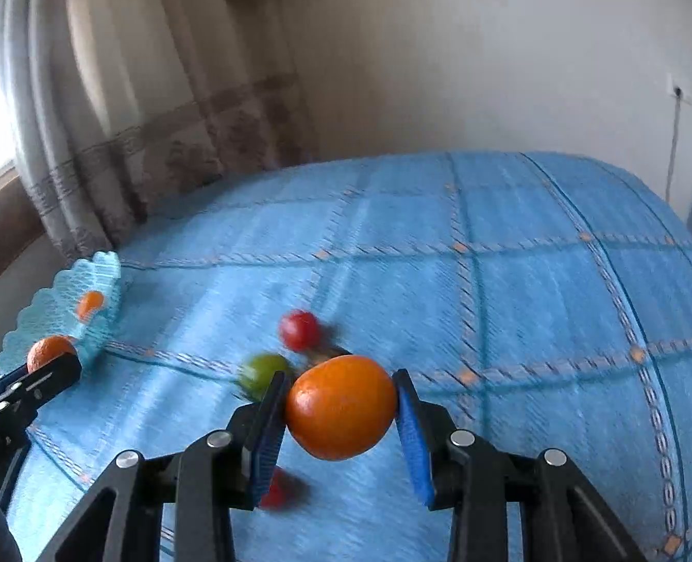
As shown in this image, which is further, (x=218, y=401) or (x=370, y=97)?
(x=370, y=97)

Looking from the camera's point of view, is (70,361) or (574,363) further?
(574,363)

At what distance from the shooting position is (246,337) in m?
0.24

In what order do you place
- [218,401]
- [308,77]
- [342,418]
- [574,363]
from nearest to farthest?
[342,418], [574,363], [218,401], [308,77]

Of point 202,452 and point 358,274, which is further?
point 358,274

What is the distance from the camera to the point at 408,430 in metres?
0.09

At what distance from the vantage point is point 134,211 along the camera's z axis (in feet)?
1.55

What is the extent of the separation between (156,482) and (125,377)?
0.22 meters

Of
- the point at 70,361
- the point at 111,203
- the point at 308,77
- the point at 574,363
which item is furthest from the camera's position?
the point at 308,77

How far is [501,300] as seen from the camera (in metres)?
0.21

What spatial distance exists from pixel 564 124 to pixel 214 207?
112.8 cm

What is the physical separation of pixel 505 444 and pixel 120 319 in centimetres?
37.0

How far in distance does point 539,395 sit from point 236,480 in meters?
0.17

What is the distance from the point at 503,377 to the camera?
0.17 meters

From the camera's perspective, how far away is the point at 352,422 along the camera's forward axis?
0.10 m

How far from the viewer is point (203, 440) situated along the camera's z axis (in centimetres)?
7.1

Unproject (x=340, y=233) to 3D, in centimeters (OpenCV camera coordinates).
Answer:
(-0.6, -4.9, 32.4)

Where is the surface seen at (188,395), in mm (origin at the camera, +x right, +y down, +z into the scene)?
(-114, 82, 200)

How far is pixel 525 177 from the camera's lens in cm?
35.2

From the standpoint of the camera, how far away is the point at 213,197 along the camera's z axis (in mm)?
501

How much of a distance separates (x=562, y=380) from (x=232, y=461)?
0.18 metres

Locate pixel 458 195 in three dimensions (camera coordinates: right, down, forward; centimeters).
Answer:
(13.0, -10.0, 34.3)

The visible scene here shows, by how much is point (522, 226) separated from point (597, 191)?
0.508 feet
